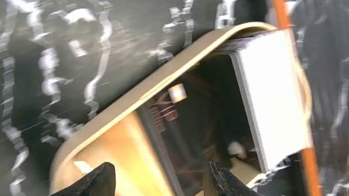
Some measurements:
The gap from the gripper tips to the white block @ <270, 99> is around 3.6 in.
